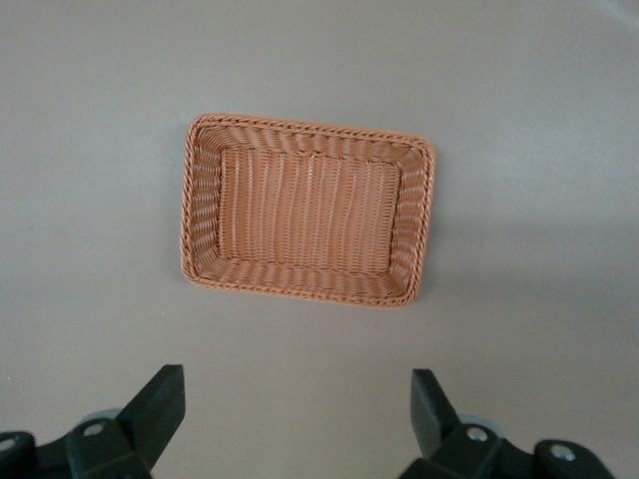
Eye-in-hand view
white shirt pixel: no white shirt in this image
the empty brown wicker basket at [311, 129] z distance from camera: 0.53 meters
